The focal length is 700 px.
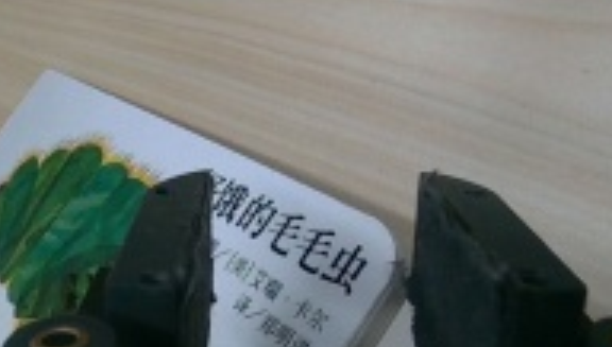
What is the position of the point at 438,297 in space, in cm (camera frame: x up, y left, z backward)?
(-1.6, -1.7, -9.1)

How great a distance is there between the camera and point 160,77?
0.793ft

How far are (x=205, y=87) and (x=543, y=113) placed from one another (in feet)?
0.352

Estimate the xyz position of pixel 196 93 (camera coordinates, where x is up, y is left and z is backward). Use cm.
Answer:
(2.7, 3.7, -23.1)

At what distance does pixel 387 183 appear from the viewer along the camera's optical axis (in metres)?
0.187

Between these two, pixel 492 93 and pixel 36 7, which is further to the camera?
pixel 36 7

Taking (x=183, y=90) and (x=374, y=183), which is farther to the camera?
(x=183, y=90)

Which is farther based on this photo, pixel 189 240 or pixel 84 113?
pixel 84 113

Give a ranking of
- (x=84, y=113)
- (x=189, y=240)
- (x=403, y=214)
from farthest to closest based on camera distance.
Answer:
(x=84, y=113)
(x=403, y=214)
(x=189, y=240)

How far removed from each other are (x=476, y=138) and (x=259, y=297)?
0.072m

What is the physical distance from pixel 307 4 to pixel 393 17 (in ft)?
0.104

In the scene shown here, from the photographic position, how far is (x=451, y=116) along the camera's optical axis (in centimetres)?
18.8

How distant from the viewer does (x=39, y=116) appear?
24.5 centimetres

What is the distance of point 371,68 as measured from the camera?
0.205 meters

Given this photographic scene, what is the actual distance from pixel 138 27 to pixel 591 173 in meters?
0.168

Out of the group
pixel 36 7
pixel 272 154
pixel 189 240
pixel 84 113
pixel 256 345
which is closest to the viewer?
pixel 189 240

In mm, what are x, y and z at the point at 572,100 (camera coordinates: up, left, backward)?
(18, -65, -176)

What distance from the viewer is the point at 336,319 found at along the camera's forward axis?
13.2cm

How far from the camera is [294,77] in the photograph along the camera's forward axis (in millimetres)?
216

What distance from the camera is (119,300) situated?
2.84 inches

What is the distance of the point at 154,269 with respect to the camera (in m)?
0.075

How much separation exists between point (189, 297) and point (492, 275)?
3.3 centimetres
